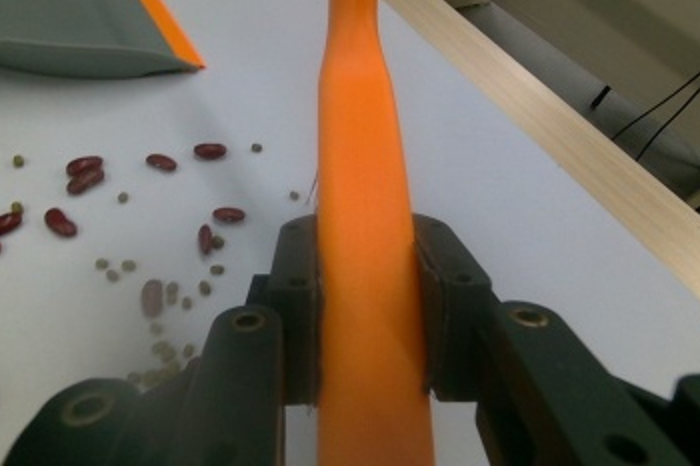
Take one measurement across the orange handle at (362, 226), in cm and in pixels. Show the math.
Real size: about 1.9 cm
Edge pixels: (319, 226), (413, 226)
Size in the image = 413 - 319 = 94 px
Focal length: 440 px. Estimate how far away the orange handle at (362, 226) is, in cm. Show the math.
Depth = focal length * real size / size in the image = 440 * 1.9 / 94 = 8.9 cm
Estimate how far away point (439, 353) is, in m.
0.077
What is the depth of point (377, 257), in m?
0.086
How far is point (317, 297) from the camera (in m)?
0.077
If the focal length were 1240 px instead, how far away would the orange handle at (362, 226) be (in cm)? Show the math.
Depth = focal length * real size / size in the image = 1240 * 1.9 / 94 = 25.1 cm
